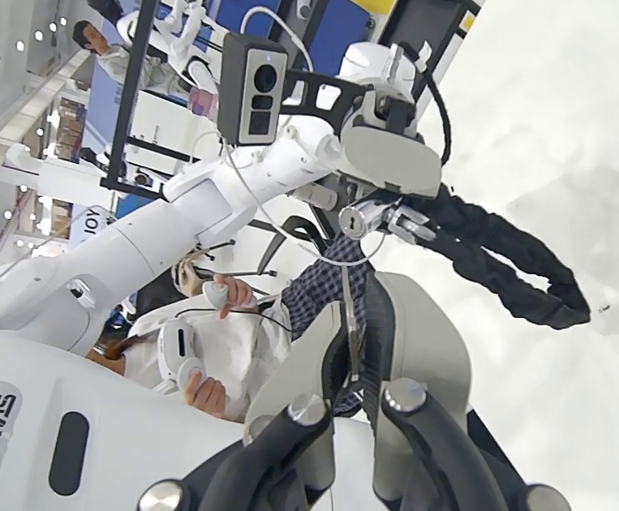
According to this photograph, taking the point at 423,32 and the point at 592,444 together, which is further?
the point at 423,32

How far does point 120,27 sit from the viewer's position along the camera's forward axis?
9.180 feet

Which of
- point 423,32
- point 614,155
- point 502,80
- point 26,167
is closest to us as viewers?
point 614,155

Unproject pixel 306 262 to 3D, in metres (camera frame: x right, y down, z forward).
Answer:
(-0.032, 0.039, 2.377)

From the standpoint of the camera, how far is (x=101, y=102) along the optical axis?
4.298m

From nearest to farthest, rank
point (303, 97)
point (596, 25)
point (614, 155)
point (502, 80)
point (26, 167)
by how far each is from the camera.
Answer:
point (303, 97)
point (614, 155)
point (596, 25)
point (502, 80)
point (26, 167)

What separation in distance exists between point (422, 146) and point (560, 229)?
316 mm

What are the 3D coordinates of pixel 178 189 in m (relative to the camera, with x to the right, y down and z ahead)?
(-0.162, -0.081, 0.516)

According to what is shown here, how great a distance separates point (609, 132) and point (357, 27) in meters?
1.946

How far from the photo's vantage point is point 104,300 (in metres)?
0.490

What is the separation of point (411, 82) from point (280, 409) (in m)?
0.327

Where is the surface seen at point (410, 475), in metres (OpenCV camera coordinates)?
(0.021, 0.048, 0.077)

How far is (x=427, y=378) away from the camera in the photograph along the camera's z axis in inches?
3.54

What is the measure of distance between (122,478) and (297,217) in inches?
35.14

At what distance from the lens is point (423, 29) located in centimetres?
112.2

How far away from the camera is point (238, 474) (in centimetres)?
6.7

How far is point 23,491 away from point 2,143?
595.7cm

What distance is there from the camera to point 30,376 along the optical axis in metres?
0.345

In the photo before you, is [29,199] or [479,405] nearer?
[479,405]

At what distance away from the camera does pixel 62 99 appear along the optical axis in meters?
5.549

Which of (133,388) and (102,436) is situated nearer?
(102,436)

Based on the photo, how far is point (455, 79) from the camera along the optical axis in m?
0.661

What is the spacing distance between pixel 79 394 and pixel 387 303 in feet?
1.164
